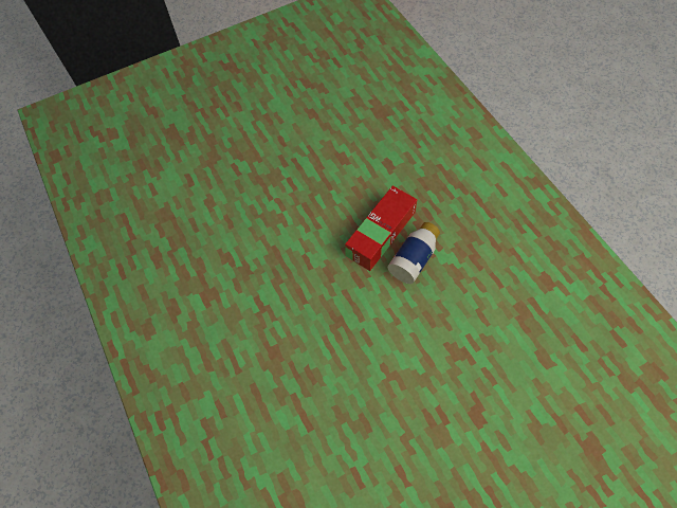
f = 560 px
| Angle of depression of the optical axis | 62° |
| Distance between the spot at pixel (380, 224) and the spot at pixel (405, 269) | 8 cm |
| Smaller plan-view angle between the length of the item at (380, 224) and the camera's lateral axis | 54° |
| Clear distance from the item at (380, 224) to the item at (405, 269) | 2 cm |
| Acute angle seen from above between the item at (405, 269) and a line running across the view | 56° |
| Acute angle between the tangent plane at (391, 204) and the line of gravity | 90° |
